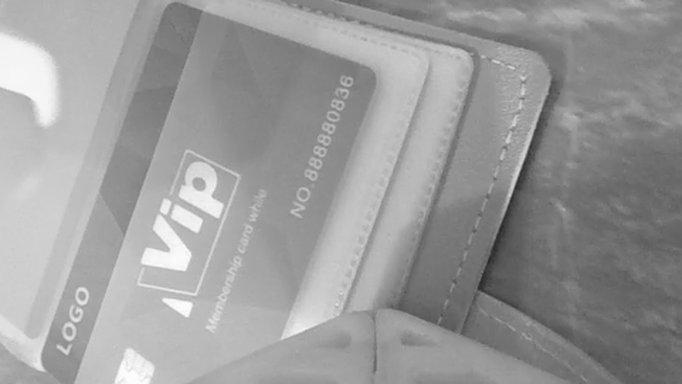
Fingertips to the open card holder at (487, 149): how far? 3.6 cm
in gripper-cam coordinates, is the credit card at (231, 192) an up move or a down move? Up
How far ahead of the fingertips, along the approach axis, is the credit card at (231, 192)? 2.0 cm
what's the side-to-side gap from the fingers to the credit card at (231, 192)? 2.8 cm left
